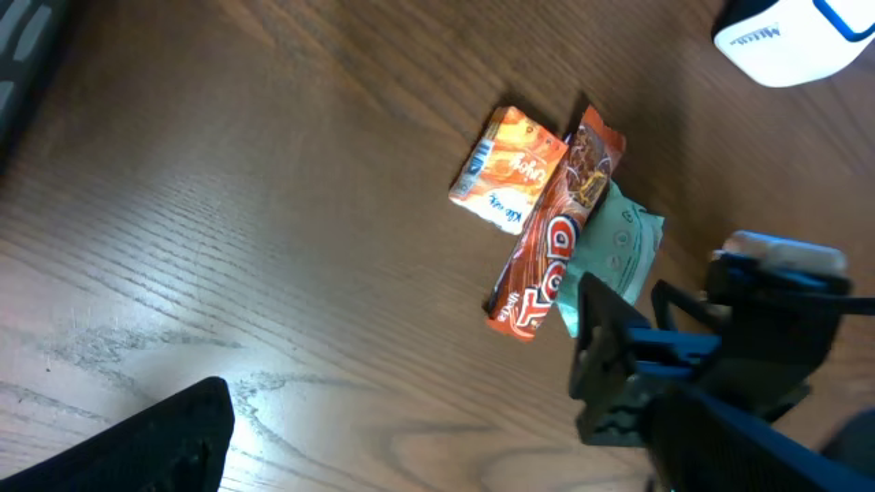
In the direction the gripper is pointing, how far off is the packet at (x=527, y=287)?
=> 21.5 centimeters
Along the approach axis only, how far from the fingertips to the white barcode scanner at (x=790, y=40)?
=> 27.4 centimeters
How far does the packet at (x=527, y=287) sit to either side of the jaws?
=> right 6.5 centimeters
